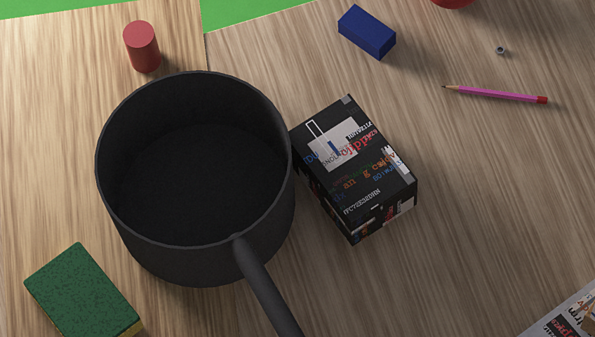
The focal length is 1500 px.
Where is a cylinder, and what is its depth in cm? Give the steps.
Location: (142, 46)
Edge pixels: (127, 51), (156, 42)
Size in pixels = √((156 − 127)² + (51 − 42)²) = 30 px
True size ≈ 3.4 cm
Distance from the camera = focal length × true size ÷ size in pixels = 1500 × 3.4 ÷ 30 = 170.0 cm
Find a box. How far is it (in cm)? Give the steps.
Location: (351, 169)
Edge pixels: (312, 117), (391, 221)
Size in pixels = √((391 − 312)² + (221 − 117)²) = 131 px
True size ≈ 13.8 cm
Distance from the camera = focal length × true size ÷ size in pixels = 1500 × 13.8 ÷ 131 = 158.0 cm
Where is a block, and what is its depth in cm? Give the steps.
Location: (367, 32)
Edge pixels: (343, 15), (390, 48)
Size in pixels = √((390 − 343)² + (48 − 15)²) = 57 px
True size ≈ 6.4 cm
Distance from the camera = focal length × true size ÷ size in pixels = 1500 × 6.4 ÷ 57 = 168.4 cm
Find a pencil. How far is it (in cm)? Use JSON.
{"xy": [498, 94], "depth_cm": 164.3}
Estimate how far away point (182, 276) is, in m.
1.547
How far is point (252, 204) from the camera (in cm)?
160.6
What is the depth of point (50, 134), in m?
1.661
